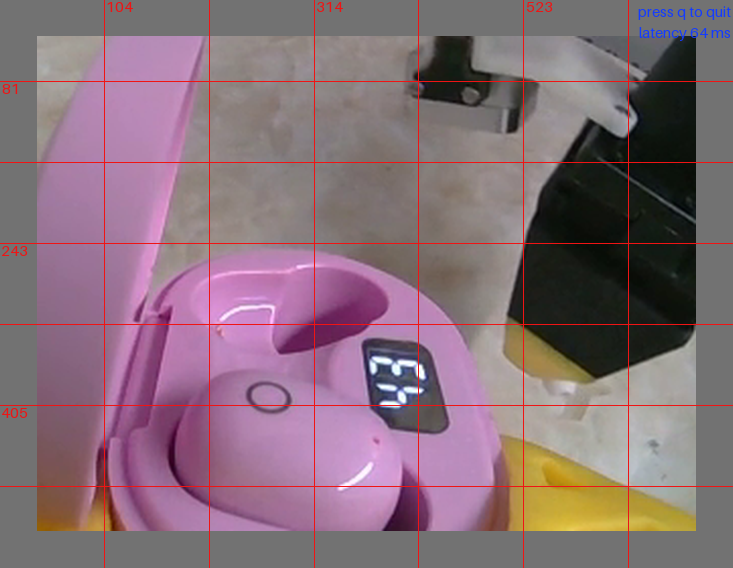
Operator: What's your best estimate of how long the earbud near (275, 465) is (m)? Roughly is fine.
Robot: about 0.02 m
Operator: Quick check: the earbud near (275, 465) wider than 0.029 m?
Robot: nope
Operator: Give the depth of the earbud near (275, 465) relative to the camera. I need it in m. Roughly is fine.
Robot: about 0.07 m
